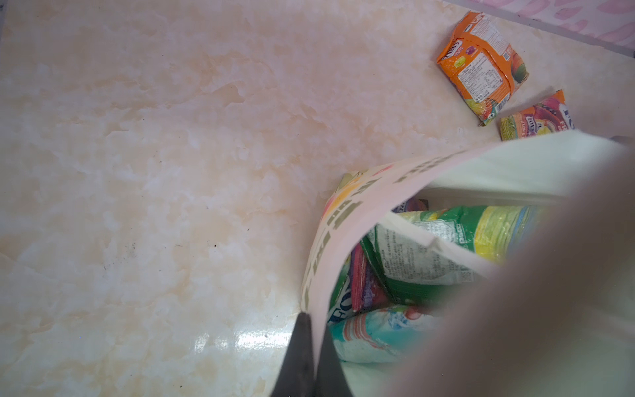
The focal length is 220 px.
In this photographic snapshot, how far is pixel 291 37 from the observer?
13.20 inches

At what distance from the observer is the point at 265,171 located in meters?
0.314

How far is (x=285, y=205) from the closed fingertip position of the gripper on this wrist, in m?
0.229

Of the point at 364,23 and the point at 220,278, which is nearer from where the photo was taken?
the point at 220,278

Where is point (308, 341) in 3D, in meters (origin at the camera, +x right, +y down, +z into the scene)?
(-0.001, 0.046, 0.076)

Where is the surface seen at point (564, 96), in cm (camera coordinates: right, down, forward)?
(49.6, -18.5, 43.3)

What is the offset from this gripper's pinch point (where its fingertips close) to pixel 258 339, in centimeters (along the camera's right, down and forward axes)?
(-7.0, 12.7, 20.5)

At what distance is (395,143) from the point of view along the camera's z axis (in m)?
0.356

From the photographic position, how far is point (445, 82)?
0.382 m

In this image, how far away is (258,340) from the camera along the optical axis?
0.981ft

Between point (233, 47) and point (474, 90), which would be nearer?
point (233, 47)

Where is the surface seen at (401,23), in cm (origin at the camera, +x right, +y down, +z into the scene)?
(15.2, -27.5, 37.3)

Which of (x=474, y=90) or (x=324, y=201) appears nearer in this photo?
(x=324, y=201)

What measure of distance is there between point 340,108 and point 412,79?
0.139 metres

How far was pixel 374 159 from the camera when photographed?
347 mm

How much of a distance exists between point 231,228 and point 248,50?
240 mm

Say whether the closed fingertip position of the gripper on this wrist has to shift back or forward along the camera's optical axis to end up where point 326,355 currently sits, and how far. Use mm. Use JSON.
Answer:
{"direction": "back", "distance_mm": 25}

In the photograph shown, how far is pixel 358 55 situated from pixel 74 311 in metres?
0.501

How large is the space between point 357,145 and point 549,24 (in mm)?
483

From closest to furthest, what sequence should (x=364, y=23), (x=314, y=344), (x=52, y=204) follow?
(x=314, y=344)
(x=52, y=204)
(x=364, y=23)

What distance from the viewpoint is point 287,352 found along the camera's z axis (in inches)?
2.83

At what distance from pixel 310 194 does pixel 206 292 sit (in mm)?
185

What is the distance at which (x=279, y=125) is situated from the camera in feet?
1.058

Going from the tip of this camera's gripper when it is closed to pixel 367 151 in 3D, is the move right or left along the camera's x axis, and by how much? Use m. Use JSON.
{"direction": "right", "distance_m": 0.090}

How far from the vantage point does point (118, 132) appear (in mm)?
283

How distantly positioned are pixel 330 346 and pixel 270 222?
247mm

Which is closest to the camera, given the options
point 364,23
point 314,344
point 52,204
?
point 314,344
